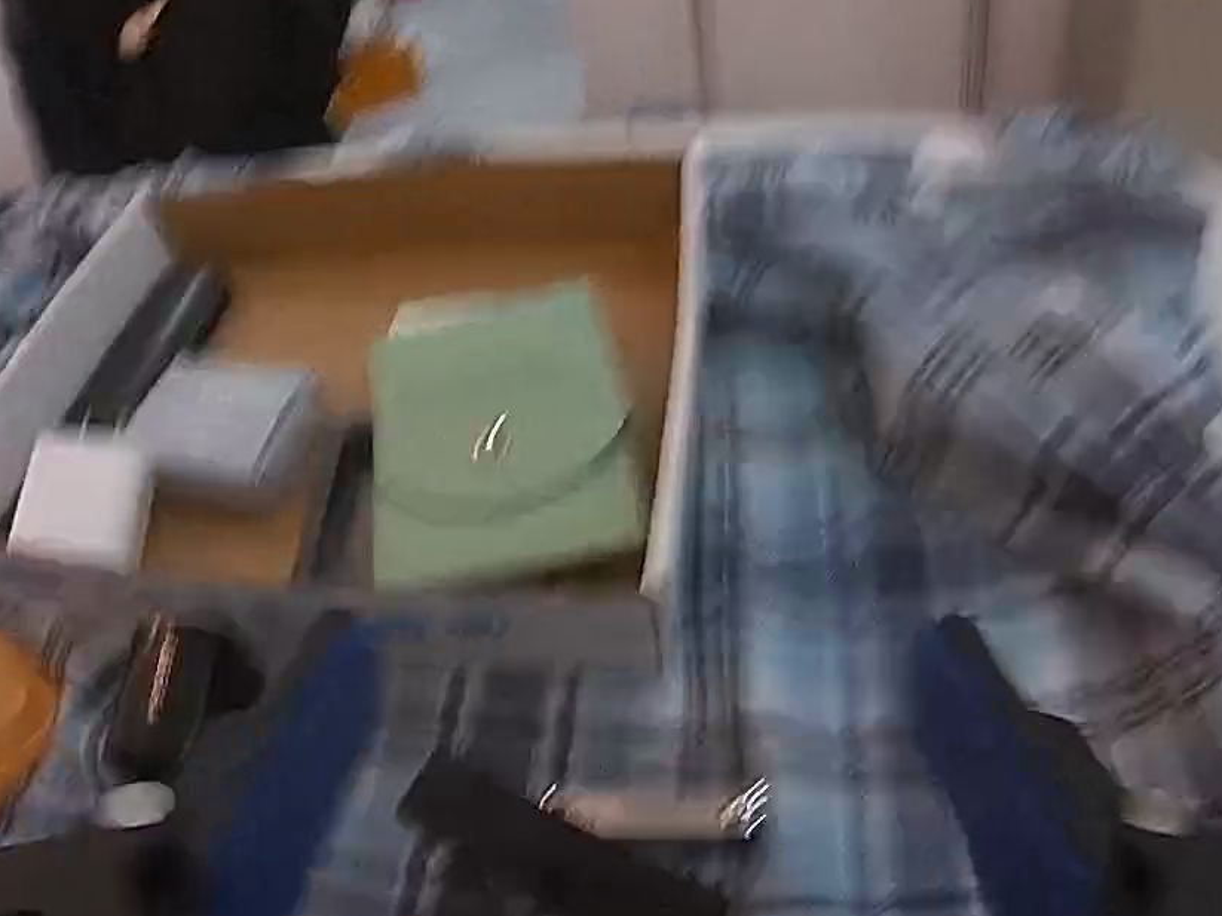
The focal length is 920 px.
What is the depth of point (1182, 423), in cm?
22.8
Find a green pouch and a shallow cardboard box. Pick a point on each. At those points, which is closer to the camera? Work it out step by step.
Green pouch: pixel (499, 416), depth ≈ 25.1 cm
Shallow cardboard box: pixel (325, 256), depth ≈ 36.1 cm
Comparison: 25.1 < 36.1
Closer to the camera: green pouch
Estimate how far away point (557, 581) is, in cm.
22.6
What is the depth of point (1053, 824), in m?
0.07
